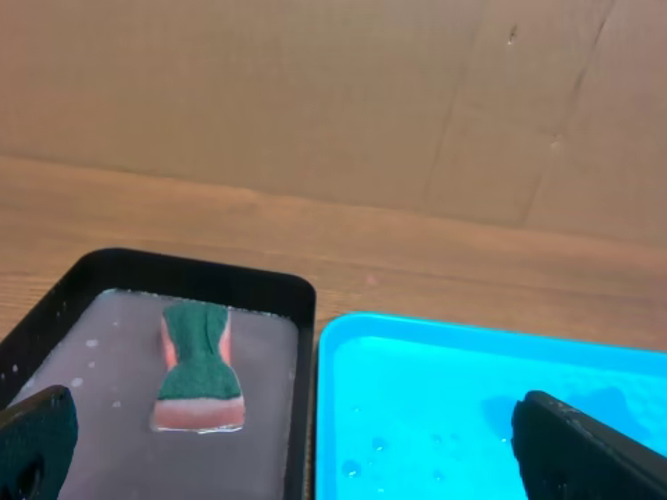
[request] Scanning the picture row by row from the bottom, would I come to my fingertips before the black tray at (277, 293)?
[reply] Yes.
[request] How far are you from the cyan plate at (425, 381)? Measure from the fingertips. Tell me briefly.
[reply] About 26.9 centimeters from the cyan plate.
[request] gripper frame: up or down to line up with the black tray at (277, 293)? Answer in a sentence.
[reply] For pointing at the black tray at (277, 293), the required vertical shift in the end effector's frame is down.
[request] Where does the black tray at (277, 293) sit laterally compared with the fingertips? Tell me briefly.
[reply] Roughly 1.6 centimeters to the left for the black tray.
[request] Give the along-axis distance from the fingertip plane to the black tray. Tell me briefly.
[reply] Approximately 24.6 centimeters.
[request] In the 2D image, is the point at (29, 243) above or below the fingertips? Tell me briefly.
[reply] In the 2D image, the point at (29, 243) is above the fingertips.
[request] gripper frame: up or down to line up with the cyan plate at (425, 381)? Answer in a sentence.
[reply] In the tool frame, the vertical direction toward the cyan plate at (425, 381) is down.
